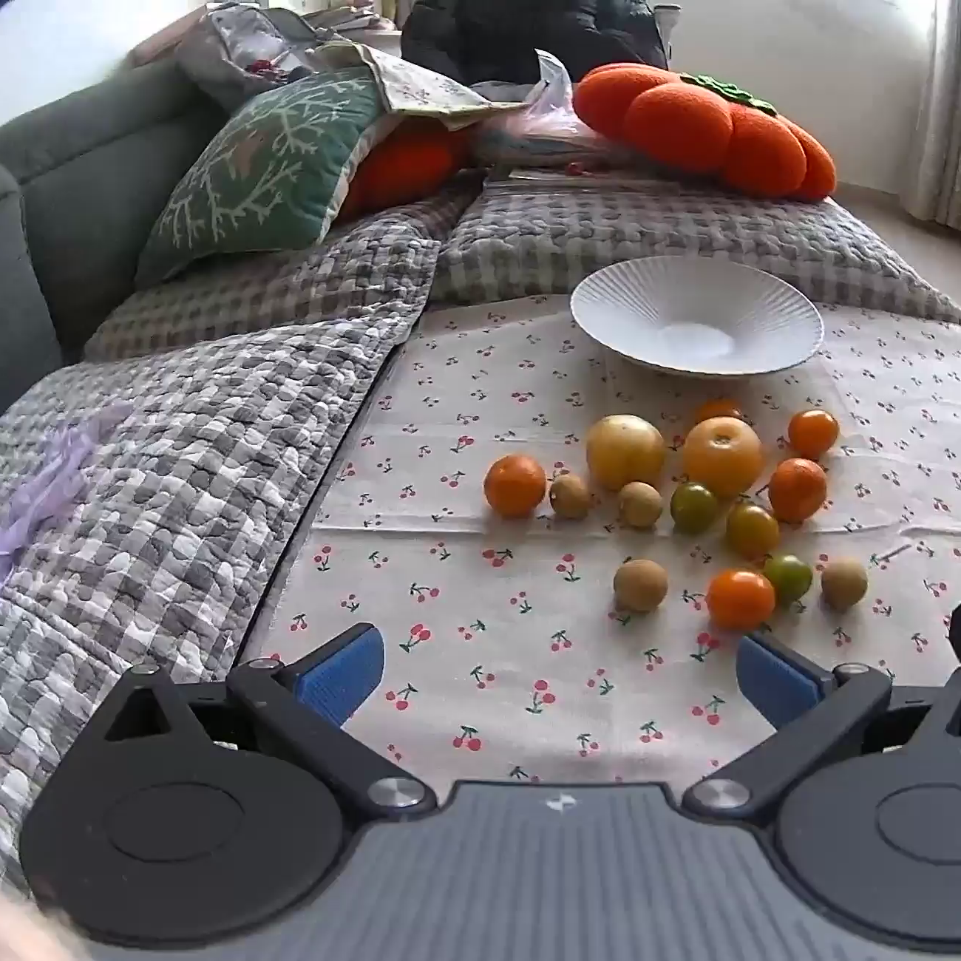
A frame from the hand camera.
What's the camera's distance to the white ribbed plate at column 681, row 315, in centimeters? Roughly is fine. 47cm
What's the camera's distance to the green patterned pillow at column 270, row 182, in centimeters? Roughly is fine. 46cm
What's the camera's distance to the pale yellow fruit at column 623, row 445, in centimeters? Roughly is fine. 33cm
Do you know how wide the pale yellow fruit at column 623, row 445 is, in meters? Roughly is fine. 0.05m
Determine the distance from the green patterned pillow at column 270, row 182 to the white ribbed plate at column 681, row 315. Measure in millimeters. 462mm
